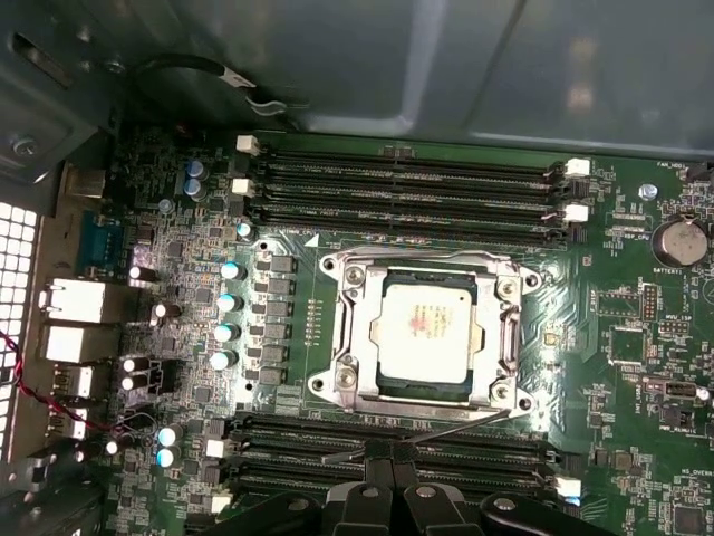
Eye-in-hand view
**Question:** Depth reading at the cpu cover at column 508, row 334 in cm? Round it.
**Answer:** 20 cm

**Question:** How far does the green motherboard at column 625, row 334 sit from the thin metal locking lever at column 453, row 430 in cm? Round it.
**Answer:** 9 cm

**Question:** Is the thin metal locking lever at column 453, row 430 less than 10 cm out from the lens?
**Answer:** no

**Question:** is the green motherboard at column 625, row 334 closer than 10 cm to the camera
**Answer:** no

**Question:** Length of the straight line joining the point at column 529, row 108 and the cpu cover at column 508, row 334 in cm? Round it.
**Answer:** 10 cm

